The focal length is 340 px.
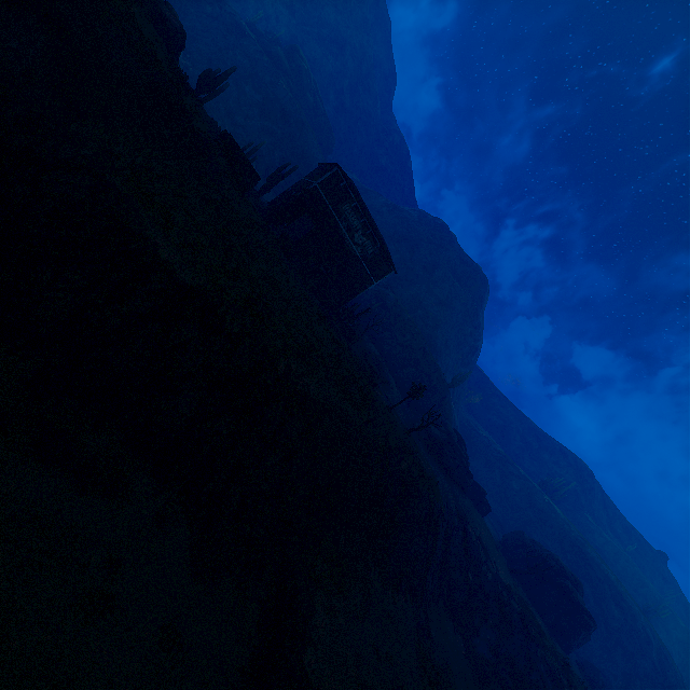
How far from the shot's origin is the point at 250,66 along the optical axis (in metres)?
49.7

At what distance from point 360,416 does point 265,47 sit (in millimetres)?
66185

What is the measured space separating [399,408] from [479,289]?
159ft

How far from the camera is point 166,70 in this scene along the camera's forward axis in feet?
54.8

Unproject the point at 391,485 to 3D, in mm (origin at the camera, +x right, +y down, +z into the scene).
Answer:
(2744, 8233, 20188)

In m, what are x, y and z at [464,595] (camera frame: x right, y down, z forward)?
(9.30, 19.56, 26.92)

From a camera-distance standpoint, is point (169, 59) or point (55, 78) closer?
point (55, 78)

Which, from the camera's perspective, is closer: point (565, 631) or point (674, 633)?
point (565, 631)

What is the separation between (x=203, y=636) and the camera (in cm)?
1027

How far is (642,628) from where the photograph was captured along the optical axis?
48125 millimetres

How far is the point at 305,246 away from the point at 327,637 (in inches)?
923

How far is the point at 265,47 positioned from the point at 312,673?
7618 centimetres

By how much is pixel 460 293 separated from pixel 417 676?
60673 millimetres

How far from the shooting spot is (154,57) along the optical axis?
16.1m

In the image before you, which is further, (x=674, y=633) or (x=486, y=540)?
(x=674, y=633)

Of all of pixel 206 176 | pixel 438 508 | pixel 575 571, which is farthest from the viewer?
pixel 575 571

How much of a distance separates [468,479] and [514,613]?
11.8 meters

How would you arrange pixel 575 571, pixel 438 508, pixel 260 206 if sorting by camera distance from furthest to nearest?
pixel 575 571 > pixel 260 206 > pixel 438 508

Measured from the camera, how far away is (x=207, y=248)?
15352 millimetres

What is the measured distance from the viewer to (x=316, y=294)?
2945cm

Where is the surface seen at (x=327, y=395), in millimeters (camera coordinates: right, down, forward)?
(-929, 2618, 18016)

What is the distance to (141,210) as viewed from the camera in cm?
1298

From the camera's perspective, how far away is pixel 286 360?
52.9 feet
